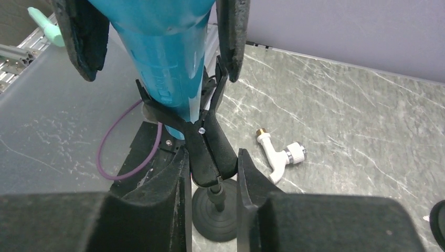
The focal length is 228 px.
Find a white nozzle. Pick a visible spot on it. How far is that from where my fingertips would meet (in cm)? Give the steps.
Where the fingertips would meet: at (217, 153), depth ≈ 14.9 cm
White nozzle: at (281, 154), depth ≈ 43.1 cm
Ahead = object depth − fingertip depth = 43.1 − 14.9 = 28.2 cm
Right of the fingertips ≈ 10.9 cm
Down from the fingertips ≈ 3.7 cm
Distance = √(ahead² + right² + down²) = √(28.2² + 10.9² + 3.7²) = 30.5 cm
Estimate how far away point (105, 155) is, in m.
0.46
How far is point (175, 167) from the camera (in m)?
0.11
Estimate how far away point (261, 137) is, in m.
0.45
